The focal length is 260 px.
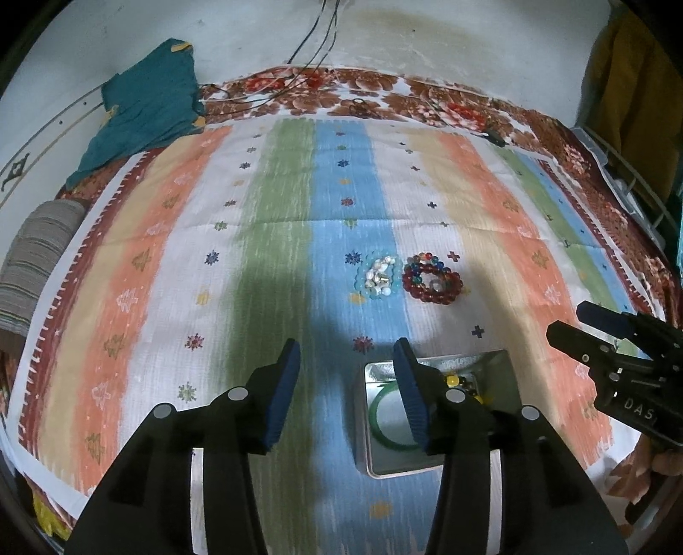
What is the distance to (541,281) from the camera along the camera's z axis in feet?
1.123

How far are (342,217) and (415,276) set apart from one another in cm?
13.8

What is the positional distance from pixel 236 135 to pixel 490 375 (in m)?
0.665

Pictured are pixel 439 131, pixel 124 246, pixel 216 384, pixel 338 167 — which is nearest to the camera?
pixel 216 384

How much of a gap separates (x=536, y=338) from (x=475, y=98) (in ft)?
3.041

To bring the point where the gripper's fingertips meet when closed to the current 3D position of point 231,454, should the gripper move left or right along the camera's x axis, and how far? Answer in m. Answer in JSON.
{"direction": "left", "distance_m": 0.030}

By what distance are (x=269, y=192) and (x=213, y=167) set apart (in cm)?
16.3

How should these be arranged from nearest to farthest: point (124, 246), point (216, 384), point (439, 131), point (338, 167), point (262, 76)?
point (216, 384) < point (124, 246) < point (338, 167) < point (439, 131) < point (262, 76)

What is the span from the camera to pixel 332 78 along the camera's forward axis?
69.9cm

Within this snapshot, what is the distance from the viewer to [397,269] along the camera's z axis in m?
0.330

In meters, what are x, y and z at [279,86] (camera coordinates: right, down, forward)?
(-0.221, -0.647, 0.674)

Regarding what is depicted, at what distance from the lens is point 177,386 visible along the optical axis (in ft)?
0.711

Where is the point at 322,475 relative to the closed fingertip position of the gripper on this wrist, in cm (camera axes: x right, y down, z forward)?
(-2.1, 13.7, 5.6)

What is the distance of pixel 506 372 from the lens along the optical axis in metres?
0.204

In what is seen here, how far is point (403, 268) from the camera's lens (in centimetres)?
33.1

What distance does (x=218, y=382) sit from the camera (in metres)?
0.227

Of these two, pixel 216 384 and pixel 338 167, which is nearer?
pixel 216 384

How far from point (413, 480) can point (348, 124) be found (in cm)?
69.1

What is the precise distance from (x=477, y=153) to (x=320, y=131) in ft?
1.328

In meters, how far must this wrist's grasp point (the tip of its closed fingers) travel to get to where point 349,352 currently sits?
0.141

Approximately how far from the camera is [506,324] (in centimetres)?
29.4

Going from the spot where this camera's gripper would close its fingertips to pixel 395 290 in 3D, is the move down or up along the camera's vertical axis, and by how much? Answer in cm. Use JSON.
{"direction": "up", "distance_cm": 2.4}

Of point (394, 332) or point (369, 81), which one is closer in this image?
point (394, 332)

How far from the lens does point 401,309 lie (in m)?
0.300

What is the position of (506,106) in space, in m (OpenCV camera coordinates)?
(0.649, -0.714, 0.737)

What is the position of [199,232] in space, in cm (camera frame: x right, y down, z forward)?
(-21.5, -7.2, 33.7)

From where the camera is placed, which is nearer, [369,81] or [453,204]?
[453,204]
